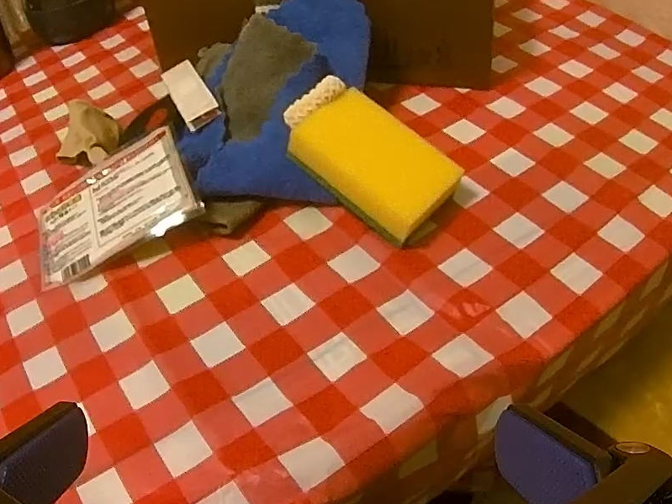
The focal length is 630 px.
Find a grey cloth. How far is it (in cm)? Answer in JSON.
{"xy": [267, 54], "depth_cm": 50.3}
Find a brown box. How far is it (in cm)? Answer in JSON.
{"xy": [430, 42], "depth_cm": 53.2}
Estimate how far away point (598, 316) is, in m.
0.37
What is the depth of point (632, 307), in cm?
40.2
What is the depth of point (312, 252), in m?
0.45
